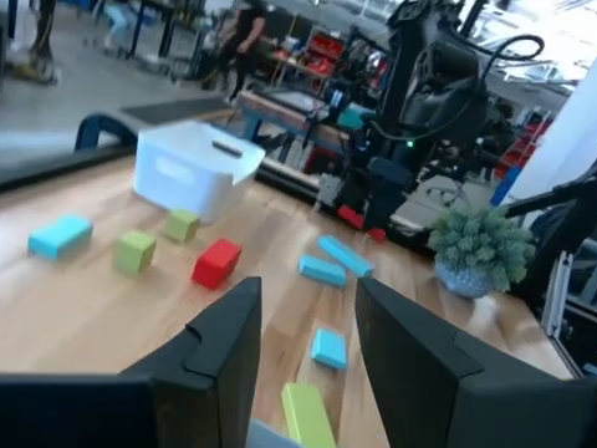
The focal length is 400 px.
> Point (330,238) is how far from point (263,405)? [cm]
approximately 34.7 cm
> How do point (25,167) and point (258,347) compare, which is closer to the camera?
point (258,347)
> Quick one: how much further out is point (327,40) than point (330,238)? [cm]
approximately 319.2 cm
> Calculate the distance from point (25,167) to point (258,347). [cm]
approximately 49.1 cm
